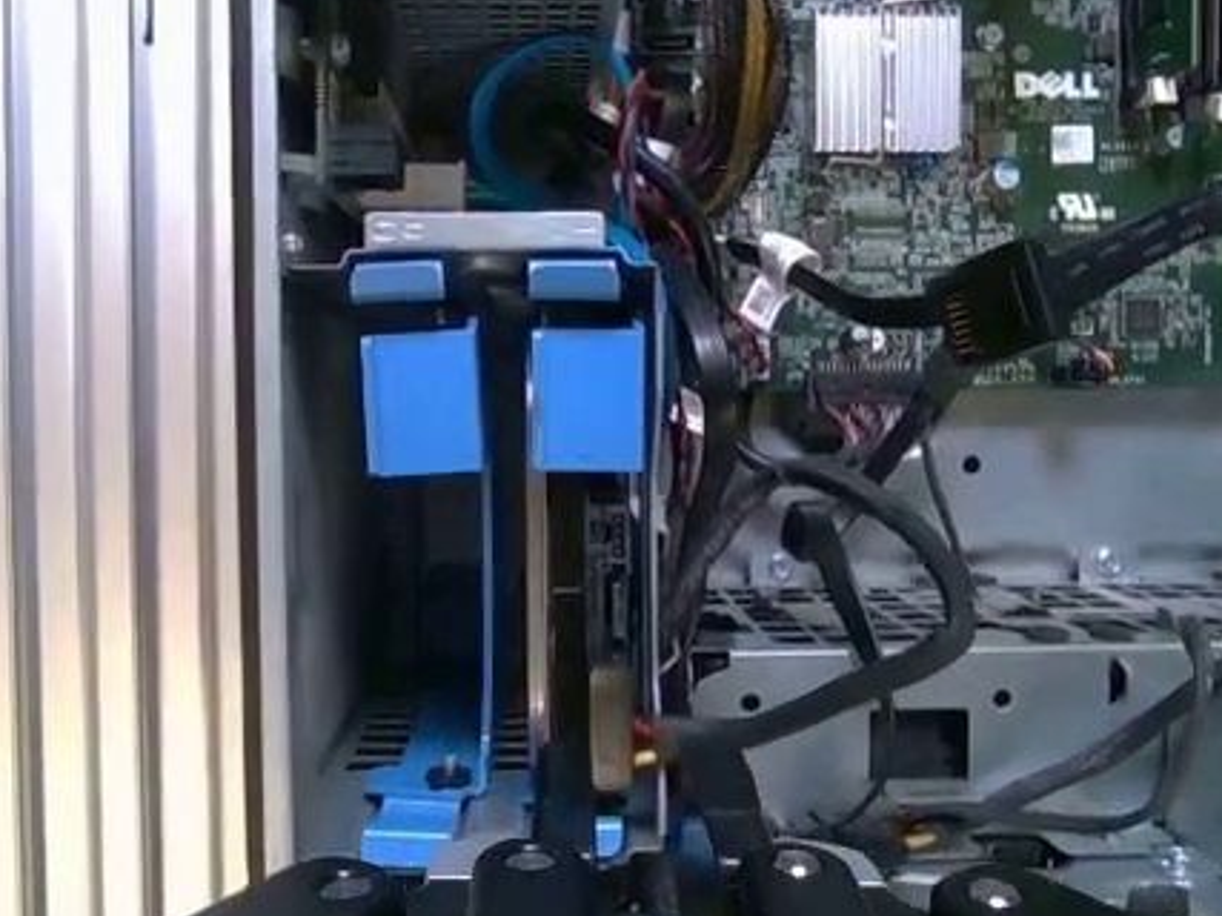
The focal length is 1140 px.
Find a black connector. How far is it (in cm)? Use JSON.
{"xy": [1005, 310], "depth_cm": 14.4}
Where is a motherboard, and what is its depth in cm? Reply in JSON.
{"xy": [1111, 4], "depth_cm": 33.9}
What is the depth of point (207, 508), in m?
0.36
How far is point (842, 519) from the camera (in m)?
0.34
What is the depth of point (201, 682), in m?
0.36
